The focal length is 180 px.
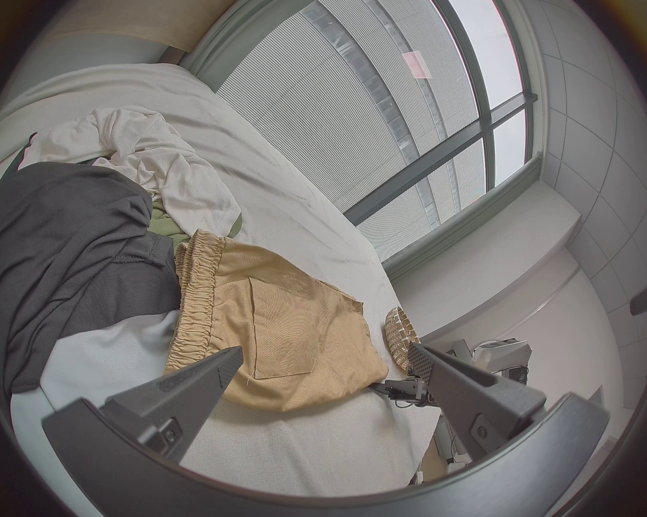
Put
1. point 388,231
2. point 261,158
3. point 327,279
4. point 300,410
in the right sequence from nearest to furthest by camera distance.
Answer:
point 300,410, point 327,279, point 261,158, point 388,231

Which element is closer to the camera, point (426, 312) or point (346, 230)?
point (346, 230)

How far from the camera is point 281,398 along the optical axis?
15.8cm

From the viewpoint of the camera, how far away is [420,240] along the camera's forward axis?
5.739 feet

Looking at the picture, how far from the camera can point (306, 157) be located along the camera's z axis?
1106mm

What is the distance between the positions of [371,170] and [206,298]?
1.45m

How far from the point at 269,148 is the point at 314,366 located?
92.7 cm

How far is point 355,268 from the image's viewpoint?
0.76 m

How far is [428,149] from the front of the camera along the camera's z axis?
1.22m

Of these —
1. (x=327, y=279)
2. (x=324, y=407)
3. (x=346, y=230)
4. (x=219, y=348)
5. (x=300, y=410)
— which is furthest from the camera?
(x=346, y=230)

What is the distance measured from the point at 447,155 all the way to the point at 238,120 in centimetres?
149.4

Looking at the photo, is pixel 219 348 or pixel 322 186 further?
pixel 322 186

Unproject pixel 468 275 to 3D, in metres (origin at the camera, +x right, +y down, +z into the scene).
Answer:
(1.622, 0.184, 1.645)

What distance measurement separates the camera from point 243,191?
0.38 metres

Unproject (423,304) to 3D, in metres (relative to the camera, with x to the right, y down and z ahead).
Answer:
(1.143, 0.521, 1.837)

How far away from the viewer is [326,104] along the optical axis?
34.50 inches

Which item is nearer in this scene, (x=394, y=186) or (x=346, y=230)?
(x=346, y=230)

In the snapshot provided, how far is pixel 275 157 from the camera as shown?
759 mm

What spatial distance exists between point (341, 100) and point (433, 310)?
83.08 inches

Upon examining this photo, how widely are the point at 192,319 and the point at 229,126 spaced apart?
703mm

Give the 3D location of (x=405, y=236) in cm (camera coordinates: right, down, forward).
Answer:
(85.7, -23.2, 175.9)

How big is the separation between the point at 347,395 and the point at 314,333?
4.81 inches

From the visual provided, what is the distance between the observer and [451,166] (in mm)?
1263
